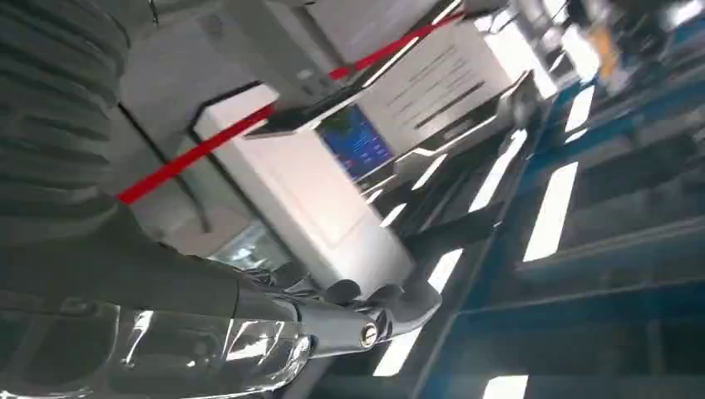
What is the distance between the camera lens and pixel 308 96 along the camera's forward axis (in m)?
1.403

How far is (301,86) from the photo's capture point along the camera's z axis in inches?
54.99

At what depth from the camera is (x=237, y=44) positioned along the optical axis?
141.1cm
